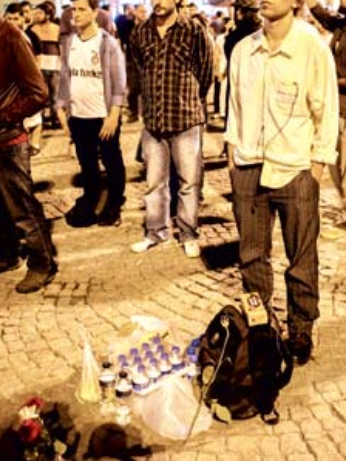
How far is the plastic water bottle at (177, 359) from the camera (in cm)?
322.5
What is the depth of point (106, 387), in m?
3.16
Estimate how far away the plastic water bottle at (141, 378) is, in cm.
309.8
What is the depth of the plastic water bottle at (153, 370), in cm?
311.7
